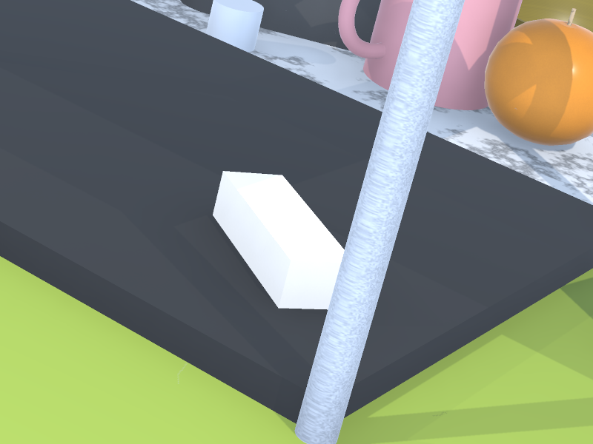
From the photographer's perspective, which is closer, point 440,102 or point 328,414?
point 328,414

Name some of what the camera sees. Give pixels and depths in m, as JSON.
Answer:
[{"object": "block", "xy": [279, 239], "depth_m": 0.629}]

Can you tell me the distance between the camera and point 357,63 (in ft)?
3.271

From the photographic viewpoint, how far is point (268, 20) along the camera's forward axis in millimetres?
1016

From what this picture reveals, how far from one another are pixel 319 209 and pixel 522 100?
21.9cm

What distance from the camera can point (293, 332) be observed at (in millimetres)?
605

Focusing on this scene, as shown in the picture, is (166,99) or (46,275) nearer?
(46,275)

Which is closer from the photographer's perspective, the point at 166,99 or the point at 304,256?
the point at 304,256

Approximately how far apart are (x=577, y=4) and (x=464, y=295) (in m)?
0.482

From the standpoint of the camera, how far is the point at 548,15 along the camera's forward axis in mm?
1099

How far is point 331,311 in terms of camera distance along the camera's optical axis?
1.782 ft

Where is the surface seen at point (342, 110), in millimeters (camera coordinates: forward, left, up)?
(864, -26, 62)

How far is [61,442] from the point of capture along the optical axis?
52.4cm

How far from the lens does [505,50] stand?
908 millimetres

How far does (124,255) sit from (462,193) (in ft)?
0.734

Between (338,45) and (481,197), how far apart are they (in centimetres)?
25.8

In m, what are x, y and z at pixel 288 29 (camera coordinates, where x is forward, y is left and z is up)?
(1.017, 0.005, 0.127)

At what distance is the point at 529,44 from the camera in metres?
0.898
